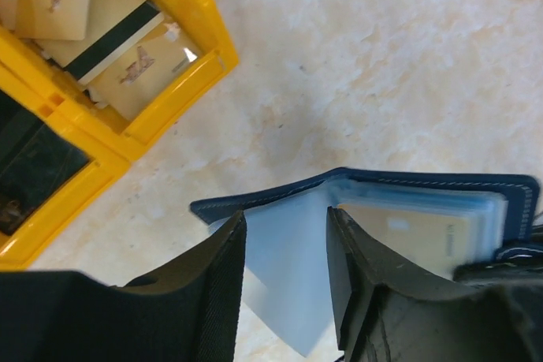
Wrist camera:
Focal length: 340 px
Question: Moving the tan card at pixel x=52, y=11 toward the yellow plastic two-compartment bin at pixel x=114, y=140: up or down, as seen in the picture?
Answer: down

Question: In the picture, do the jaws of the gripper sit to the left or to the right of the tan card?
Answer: right

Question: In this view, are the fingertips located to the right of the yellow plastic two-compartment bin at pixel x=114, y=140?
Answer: yes

